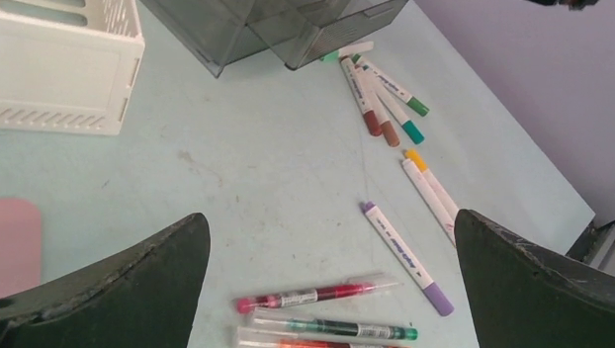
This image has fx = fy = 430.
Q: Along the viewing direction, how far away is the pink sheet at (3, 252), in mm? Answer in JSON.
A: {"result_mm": 240}
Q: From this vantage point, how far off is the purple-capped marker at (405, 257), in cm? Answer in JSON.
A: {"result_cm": 38.0}
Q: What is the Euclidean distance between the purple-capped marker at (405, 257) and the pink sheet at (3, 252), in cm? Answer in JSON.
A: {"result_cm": 29.1}
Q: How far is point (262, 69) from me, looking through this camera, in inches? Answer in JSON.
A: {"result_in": 17.6}
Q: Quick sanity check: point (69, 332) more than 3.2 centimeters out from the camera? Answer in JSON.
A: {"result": true}
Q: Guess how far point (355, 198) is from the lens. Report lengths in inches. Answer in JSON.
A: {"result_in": 15.9}
